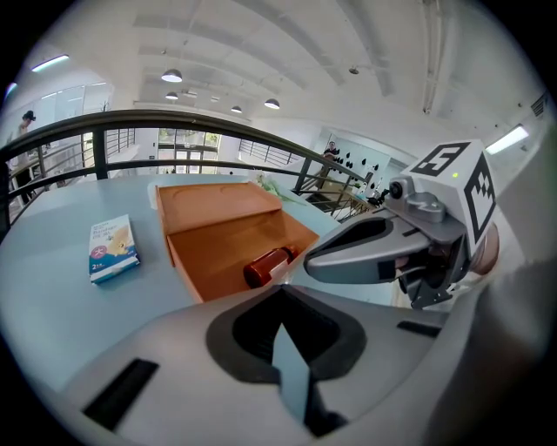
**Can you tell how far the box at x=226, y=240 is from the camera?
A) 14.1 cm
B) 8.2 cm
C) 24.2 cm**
C

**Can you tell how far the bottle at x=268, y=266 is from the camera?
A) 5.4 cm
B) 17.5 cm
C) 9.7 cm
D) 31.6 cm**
B

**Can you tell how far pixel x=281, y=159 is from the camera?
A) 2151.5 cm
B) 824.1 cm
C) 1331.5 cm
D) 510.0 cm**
D

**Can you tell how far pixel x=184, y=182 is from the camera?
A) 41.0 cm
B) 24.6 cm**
A

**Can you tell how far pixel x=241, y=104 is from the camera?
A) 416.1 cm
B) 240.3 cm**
A

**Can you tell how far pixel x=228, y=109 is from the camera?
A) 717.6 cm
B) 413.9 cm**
B

